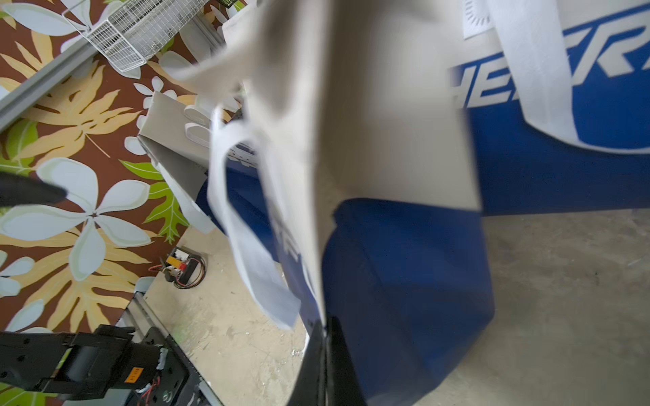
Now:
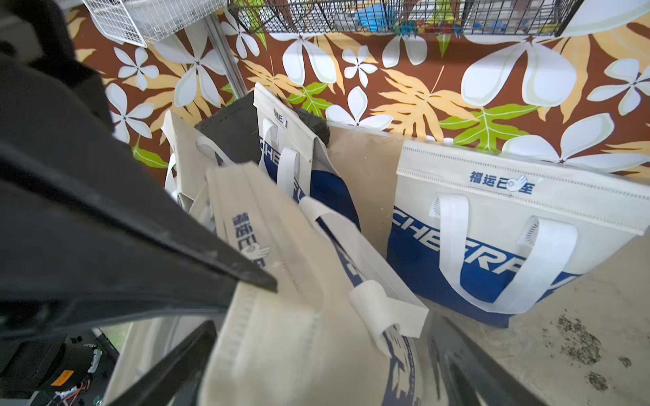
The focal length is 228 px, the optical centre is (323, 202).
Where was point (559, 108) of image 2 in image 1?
out of view
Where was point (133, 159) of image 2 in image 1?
moved
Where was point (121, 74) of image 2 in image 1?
[145, 105]
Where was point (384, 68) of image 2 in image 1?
out of view
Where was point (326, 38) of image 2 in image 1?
out of view
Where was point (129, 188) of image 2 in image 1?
moved
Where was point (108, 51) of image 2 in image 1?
[130, 88]
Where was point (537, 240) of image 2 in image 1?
out of view
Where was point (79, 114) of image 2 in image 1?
moved
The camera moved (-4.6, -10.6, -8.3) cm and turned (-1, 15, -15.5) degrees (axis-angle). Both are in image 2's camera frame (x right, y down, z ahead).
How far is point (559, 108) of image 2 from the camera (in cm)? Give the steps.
Match in image 1: out of view, so can't triangulate
Depth ~ 45.4 cm
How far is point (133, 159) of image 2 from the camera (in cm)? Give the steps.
Match in image 1: it moved, so can't triangulate
Depth ~ 6.0 cm
